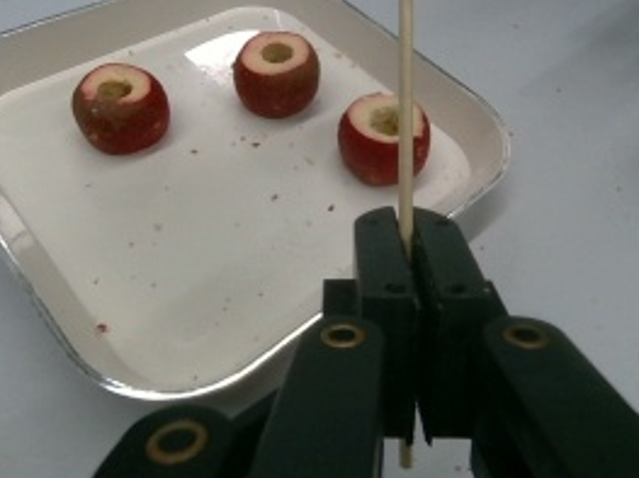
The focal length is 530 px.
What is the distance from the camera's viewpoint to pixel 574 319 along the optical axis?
6.18 inches

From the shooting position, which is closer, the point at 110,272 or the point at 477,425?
the point at 477,425

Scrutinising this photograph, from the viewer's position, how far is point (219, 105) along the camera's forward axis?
19.3 cm

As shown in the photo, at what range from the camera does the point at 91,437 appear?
12.9cm

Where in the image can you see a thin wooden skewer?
[406,78]

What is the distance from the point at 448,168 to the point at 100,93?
118 mm

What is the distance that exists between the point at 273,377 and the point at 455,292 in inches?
3.01

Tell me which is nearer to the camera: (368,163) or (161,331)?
(161,331)

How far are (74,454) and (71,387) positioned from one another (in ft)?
0.055

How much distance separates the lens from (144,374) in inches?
5.35

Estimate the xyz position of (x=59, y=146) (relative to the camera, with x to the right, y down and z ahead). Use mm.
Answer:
(-86, -31, 176)

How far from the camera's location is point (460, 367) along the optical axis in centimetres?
7.4

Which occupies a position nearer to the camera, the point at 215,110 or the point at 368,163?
the point at 368,163

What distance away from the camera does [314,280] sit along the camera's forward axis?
0.155 meters

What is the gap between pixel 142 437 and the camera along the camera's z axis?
0.057 metres

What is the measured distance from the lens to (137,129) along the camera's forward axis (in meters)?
0.168

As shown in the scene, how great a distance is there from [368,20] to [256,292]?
4.74 inches

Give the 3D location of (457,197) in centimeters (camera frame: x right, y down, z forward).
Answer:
(4.7, -1.4, 17.7)
